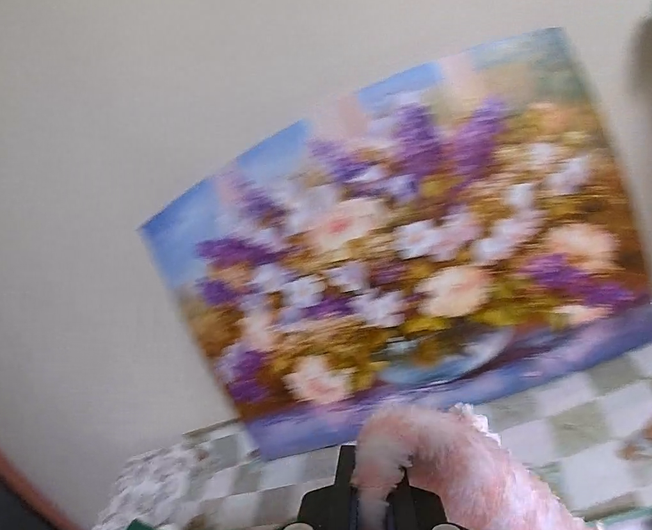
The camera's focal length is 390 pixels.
Between the surface at (53, 481) and the fluffy pink cloth @ (480, 504), the one closer to the camera is the fluffy pink cloth @ (480, 504).
From where the picture was taken, the surface at (460, 246) is about 0.414 meters away.
When the surface at (240, 173) and the surface at (171, 370) are compared by camera distance, the farther is the surface at (171, 370).
